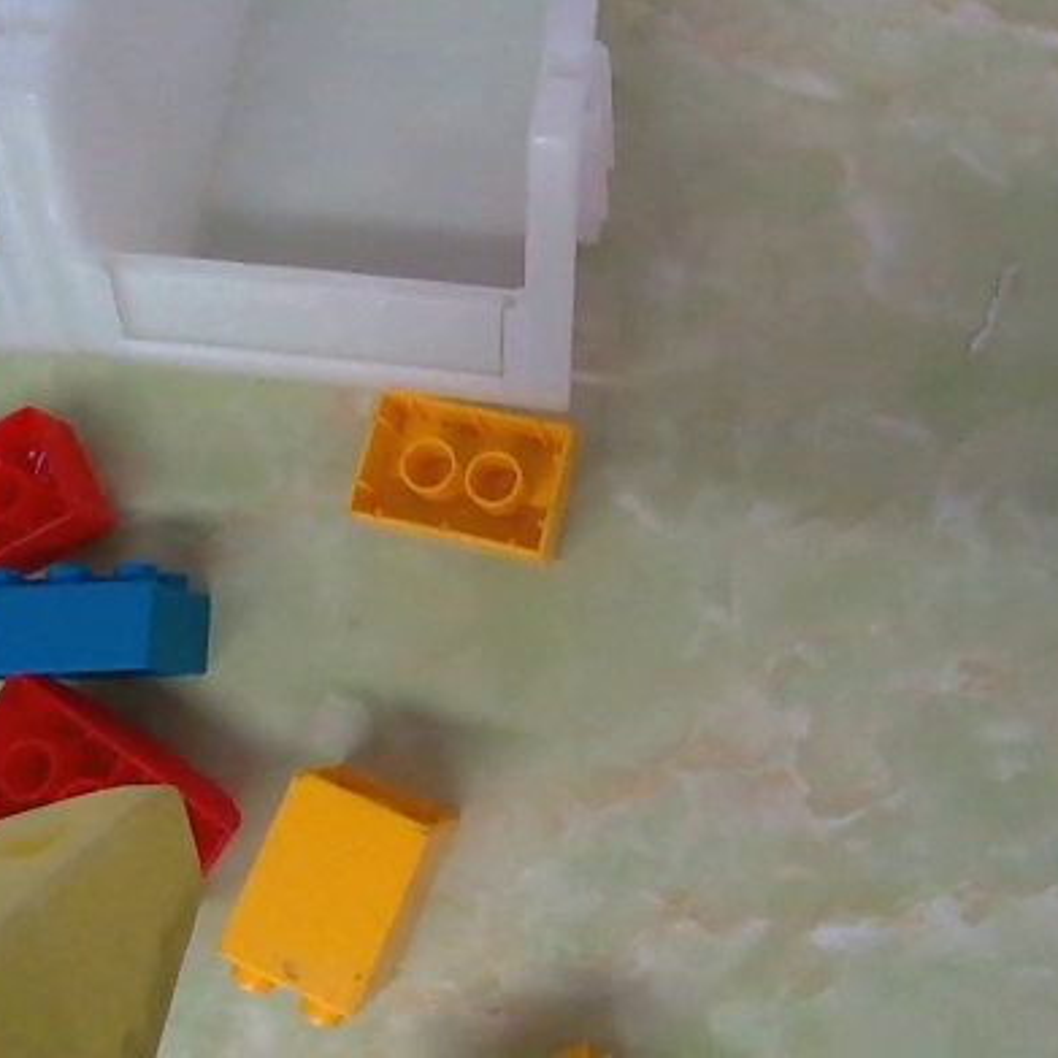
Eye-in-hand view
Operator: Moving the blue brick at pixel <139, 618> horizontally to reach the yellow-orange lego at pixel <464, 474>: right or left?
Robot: Right
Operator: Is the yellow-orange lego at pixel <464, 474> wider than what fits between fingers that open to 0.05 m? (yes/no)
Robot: No
